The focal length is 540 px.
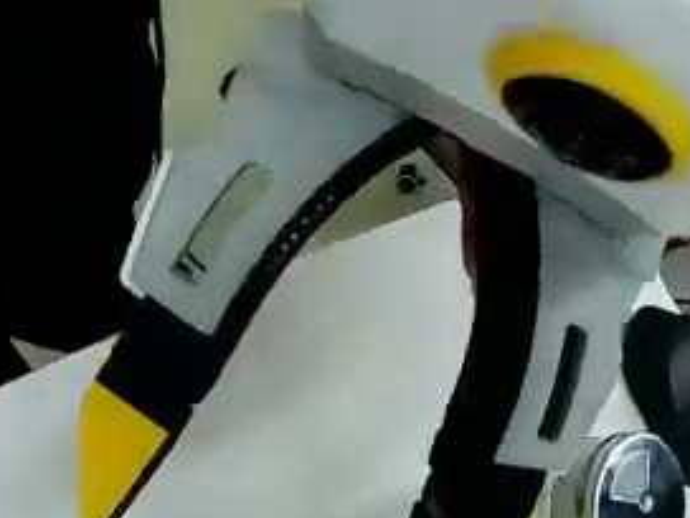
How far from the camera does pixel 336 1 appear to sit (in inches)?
2.78

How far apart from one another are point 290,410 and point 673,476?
0.474 feet

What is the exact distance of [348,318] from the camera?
0.750 feet

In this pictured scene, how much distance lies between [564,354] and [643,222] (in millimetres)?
35

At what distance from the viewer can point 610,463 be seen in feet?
0.428

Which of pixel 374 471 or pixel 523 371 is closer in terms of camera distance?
pixel 523 371

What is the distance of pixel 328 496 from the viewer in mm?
190

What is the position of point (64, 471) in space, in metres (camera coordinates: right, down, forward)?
(-0.104, 0.078, 0.168)

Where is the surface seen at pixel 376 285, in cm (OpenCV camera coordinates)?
(1.4, 1.2, 24.0)

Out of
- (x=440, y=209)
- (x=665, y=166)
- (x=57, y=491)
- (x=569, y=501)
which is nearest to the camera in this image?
(x=665, y=166)

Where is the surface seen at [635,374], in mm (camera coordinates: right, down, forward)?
(156, 52, 249)

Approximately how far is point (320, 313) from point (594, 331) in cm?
13.5

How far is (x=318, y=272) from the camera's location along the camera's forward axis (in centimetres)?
23.5

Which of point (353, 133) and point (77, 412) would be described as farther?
point (77, 412)

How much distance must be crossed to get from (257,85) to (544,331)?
0.248 feet

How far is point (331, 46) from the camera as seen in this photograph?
0.094m

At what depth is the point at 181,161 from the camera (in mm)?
101

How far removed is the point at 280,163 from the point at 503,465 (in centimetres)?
8.0

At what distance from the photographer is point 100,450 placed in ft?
0.339

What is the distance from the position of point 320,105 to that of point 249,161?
0.017 metres

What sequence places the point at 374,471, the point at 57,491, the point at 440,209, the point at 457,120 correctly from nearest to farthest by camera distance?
the point at 457,120 < the point at 57,491 < the point at 374,471 < the point at 440,209

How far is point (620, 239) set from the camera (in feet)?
0.345

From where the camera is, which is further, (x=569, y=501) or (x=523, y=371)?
(x=569, y=501)
